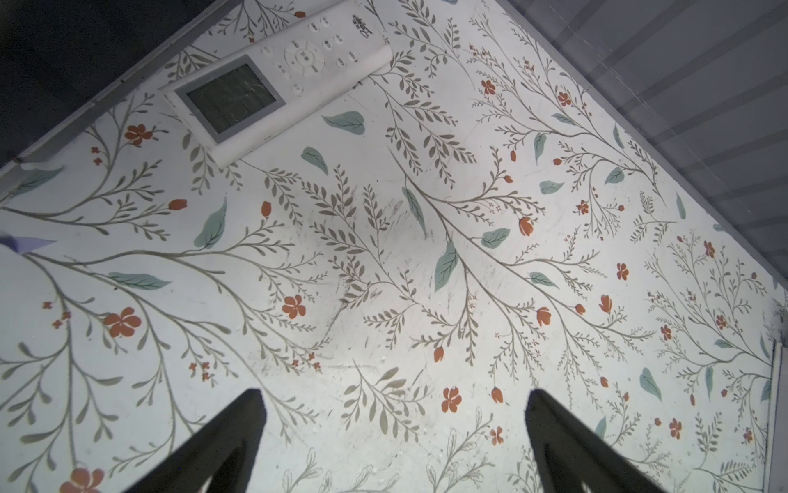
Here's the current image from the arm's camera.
Prompt: gripper-frame offset to the white remote located at x=247, y=96? Reply in plain English.
Response: Move the gripper 9.5 cm to the left, 8.8 cm up and 13.8 cm forward.

